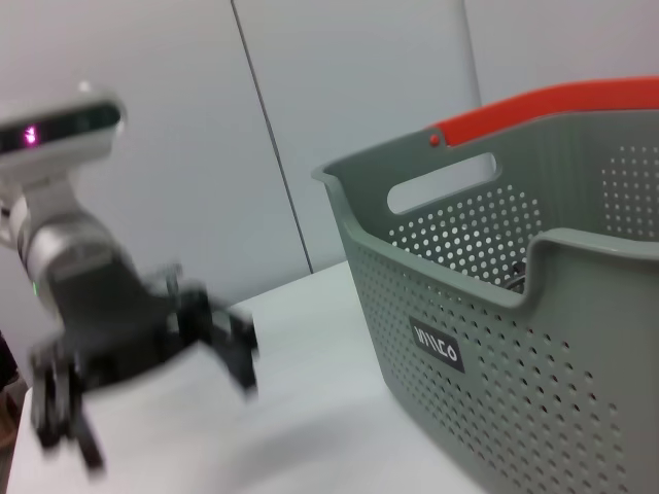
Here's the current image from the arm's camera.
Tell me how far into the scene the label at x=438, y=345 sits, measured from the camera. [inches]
14.5 inches
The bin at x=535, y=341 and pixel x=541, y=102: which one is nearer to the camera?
The bin at x=535, y=341
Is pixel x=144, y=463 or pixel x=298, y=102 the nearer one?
Pixel x=144, y=463
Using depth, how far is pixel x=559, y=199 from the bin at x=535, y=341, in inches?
13.6 inches
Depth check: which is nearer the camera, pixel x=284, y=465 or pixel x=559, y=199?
Pixel x=284, y=465
